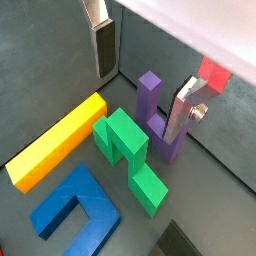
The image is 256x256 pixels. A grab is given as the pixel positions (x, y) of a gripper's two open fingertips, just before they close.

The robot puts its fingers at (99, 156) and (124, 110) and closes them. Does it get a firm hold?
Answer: Yes

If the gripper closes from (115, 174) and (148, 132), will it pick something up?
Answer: Yes

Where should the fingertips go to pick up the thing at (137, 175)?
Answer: [[109, 166], [147, 132]]

